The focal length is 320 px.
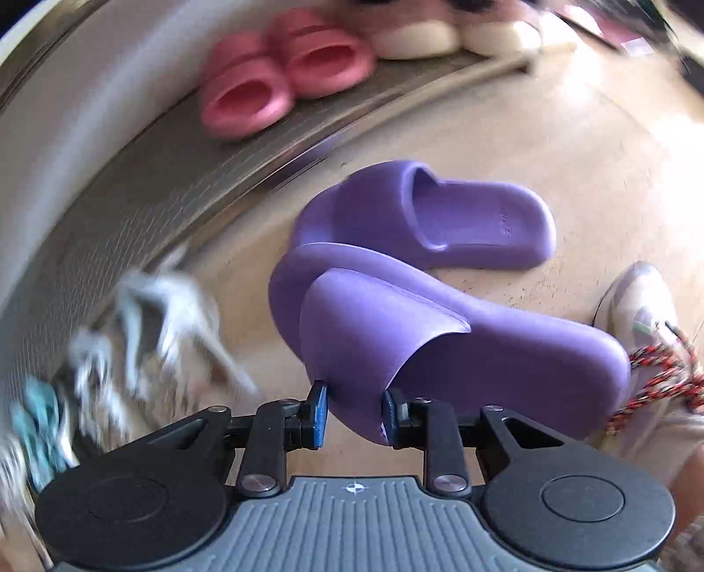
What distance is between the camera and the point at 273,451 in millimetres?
65

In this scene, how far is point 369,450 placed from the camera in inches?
9.95

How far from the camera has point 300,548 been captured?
0.041 m

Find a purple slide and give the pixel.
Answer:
[440,347]

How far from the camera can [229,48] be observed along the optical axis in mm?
283

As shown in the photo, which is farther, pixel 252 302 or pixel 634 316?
pixel 252 302

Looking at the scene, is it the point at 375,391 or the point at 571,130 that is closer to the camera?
the point at 375,391

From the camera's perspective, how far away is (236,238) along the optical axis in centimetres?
33.9

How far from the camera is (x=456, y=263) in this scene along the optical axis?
27.9 cm

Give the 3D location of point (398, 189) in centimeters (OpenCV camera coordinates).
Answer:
(3.3, -9.1, 23.6)

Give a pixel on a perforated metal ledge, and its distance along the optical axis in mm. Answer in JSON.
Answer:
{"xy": [175, 185], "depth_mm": 319}

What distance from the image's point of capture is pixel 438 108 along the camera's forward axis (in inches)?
13.72

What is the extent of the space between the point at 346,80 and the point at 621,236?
0.348m

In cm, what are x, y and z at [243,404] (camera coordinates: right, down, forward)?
(-10.2, 8.7, 27.6)

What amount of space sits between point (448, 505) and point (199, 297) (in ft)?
1.021

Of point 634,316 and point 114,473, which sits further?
point 634,316

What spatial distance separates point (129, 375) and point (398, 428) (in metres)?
0.244

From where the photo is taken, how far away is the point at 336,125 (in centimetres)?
30.4

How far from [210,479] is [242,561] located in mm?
22
